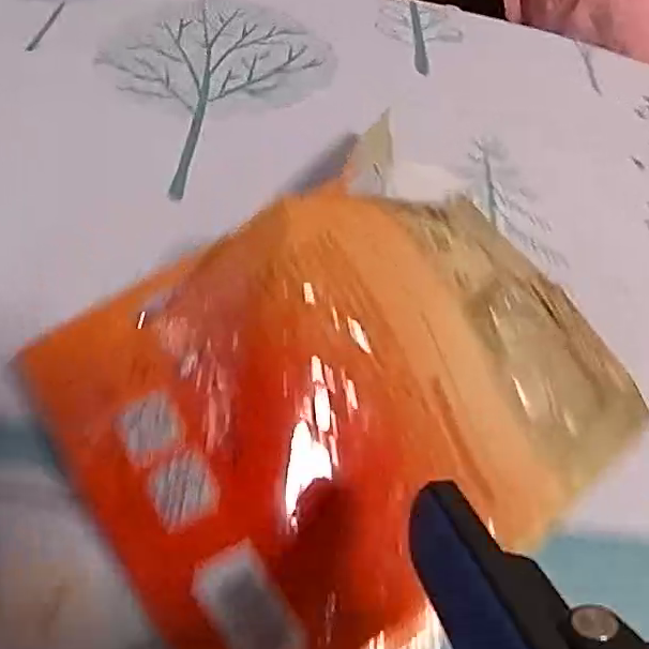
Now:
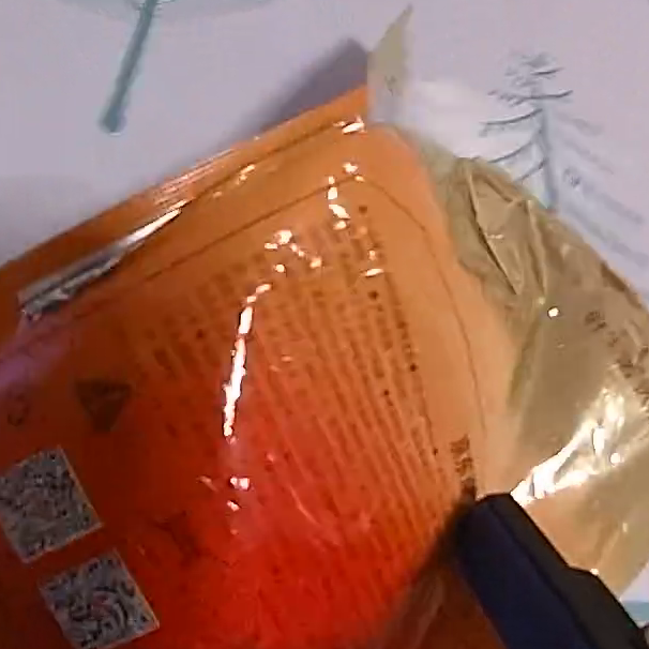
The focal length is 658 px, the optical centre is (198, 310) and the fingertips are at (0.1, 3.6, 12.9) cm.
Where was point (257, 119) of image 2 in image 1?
[283, 191]
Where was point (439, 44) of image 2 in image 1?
[417, 135]
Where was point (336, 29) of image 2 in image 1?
[339, 125]
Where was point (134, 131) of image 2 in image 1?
[191, 199]
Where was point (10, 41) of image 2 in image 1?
[96, 129]
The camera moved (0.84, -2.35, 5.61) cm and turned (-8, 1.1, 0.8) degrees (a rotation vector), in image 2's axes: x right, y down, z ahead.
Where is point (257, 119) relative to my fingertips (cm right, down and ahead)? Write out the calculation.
In image 1: (283, 191)
Lens distortion: too large to triangulate
Depth by eye ≈ 15.0 cm
Right of the camera ≈ 1.4 cm
Down from the camera ≈ -4.5 cm
Offset = (right, down, depth) − fingertips = (1.4, -4.5, 15.0) − (0.1, 3.6, 12.9) = (1.3, -8.1, 2.1) cm
Between the fingers? no
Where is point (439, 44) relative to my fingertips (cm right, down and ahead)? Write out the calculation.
In image 1: (417, 135)
Lens distortion: too large to triangulate
Depth by eye ≈ 16.2 cm
Right of the camera ≈ 6.7 cm
Down from the camera ≈ -7.3 cm
Offset = (right, down, depth) − fingertips = (6.7, -7.3, 16.2) − (0.1, 3.6, 12.9) = (6.6, -10.9, 3.3) cm
Between the fingers? no
